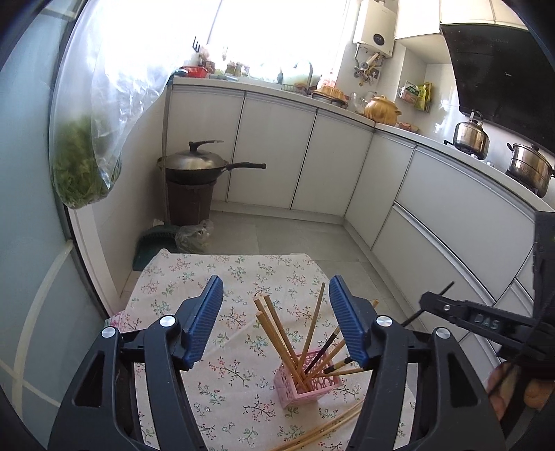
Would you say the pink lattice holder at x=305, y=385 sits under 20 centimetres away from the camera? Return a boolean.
false

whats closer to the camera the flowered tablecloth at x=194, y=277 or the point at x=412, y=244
flowered tablecloth at x=194, y=277

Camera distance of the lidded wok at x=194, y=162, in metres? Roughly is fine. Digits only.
0.82

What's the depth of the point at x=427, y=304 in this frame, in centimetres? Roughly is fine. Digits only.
15

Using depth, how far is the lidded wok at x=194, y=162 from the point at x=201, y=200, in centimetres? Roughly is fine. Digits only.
19

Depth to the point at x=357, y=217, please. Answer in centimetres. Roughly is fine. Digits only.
130

